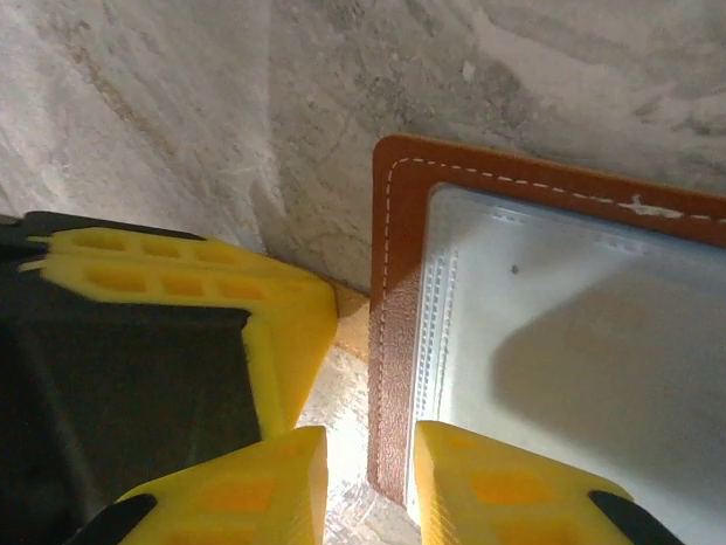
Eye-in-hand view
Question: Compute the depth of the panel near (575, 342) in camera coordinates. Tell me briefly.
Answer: Around 7.4 cm.

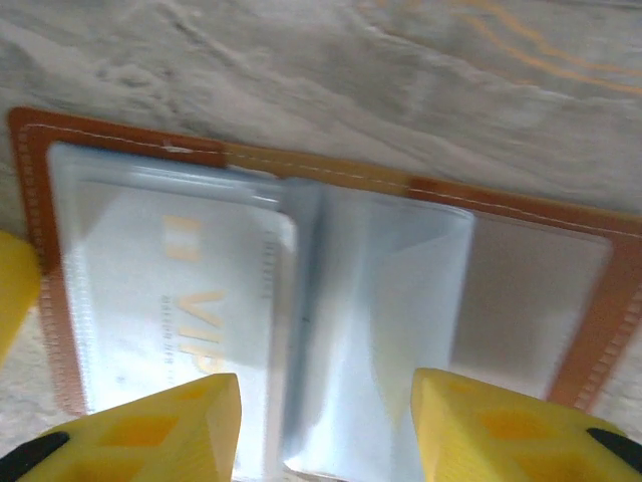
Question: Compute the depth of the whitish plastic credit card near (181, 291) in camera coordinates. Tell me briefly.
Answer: Around 10.2 cm.

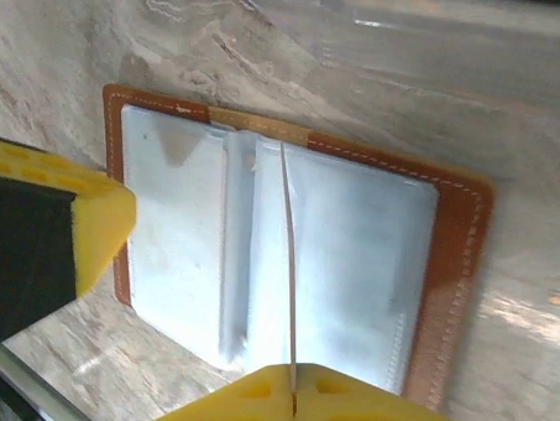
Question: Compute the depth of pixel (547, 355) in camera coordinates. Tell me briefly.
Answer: Around 12.8 cm.

